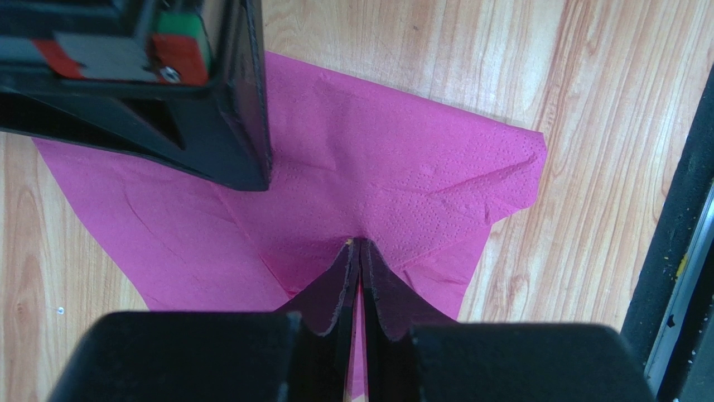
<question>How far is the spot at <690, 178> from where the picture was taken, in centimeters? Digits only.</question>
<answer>16.2</answer>
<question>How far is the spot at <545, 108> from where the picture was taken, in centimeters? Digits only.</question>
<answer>14.9</answer>
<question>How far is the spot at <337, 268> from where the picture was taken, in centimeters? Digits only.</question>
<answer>10.8</answer>
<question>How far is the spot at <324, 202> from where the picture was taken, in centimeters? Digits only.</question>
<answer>14.9</answer>
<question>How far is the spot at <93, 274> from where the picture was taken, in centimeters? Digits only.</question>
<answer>15.0</answer>
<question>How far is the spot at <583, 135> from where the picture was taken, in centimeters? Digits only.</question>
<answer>15.2</answer>
